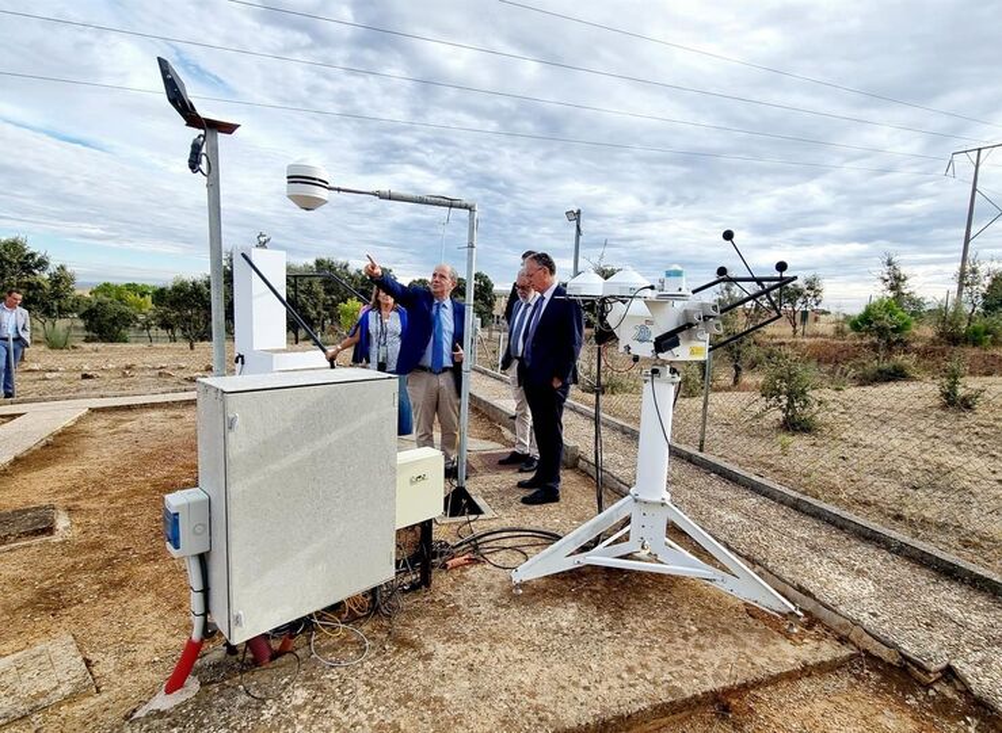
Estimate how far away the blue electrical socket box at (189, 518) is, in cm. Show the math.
Edge pixels: (186, 488), (186, 558)
Physical span ~ 23.9 cm
Apparent span = 558 - 488 = 70 px
Focal length ~ 520 px
Depth = focal length * physical span / apparent span = 520 * 23.9 / 70 = 177.5 cm
